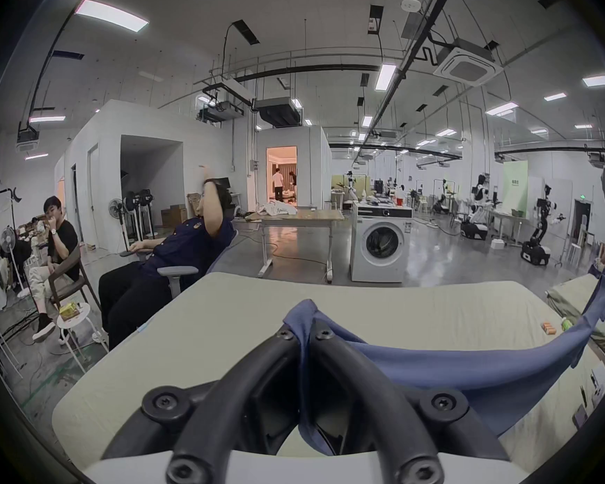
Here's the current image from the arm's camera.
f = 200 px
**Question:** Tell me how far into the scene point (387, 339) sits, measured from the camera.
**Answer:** 58.9 centimeters or so.

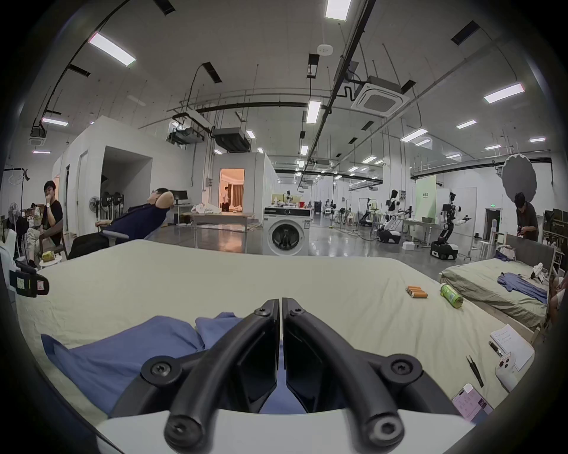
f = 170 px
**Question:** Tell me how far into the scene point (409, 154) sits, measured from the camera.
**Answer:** 557.6 centimeters or so.

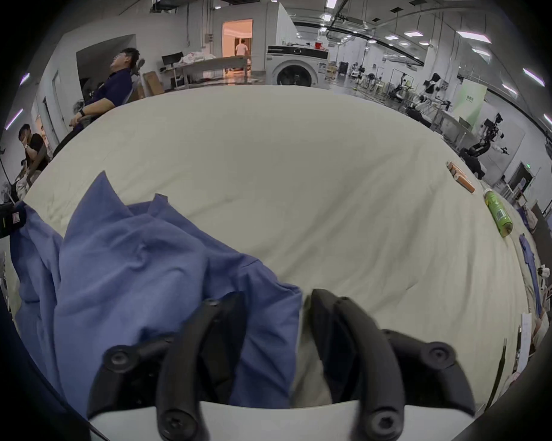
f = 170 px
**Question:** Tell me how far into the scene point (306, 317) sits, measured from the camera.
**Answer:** 10.3 centimeters or so.

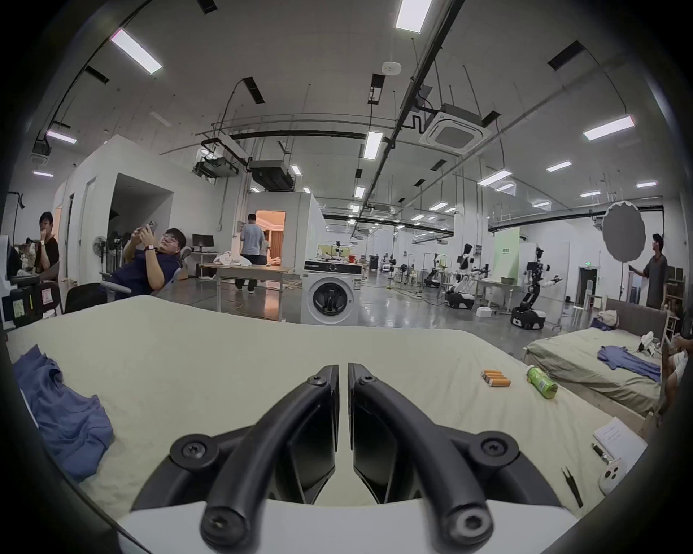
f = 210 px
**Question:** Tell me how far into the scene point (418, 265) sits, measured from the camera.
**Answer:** 785.3 centimeters or so.

